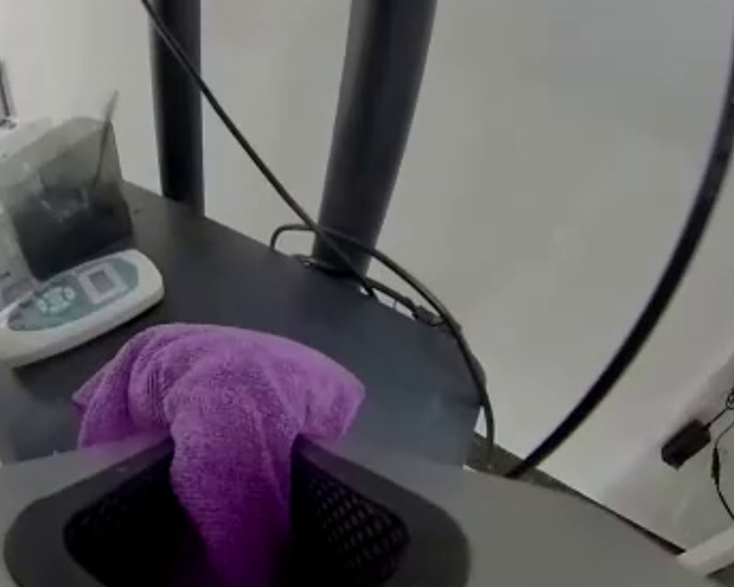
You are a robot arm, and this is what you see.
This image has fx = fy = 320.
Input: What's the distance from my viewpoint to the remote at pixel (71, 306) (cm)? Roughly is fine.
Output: 13 centimeters
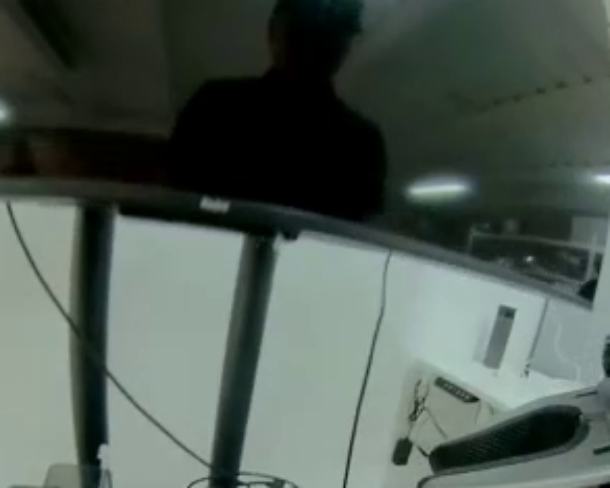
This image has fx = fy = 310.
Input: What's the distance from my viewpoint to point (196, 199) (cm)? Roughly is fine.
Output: 24 centimeters
